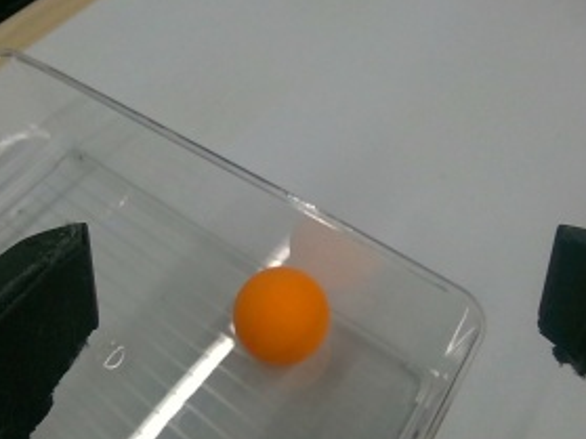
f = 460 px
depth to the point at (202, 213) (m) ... 0.259
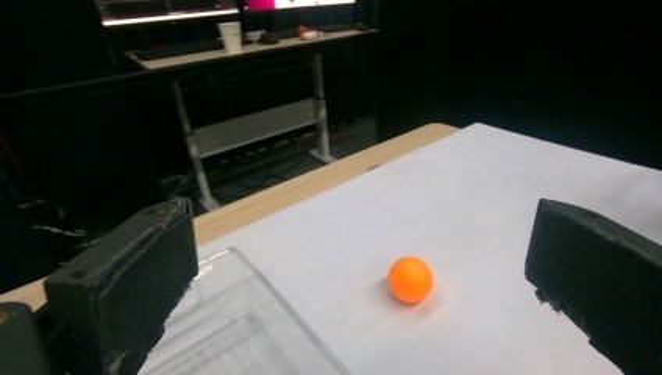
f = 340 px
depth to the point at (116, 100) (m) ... 1.146
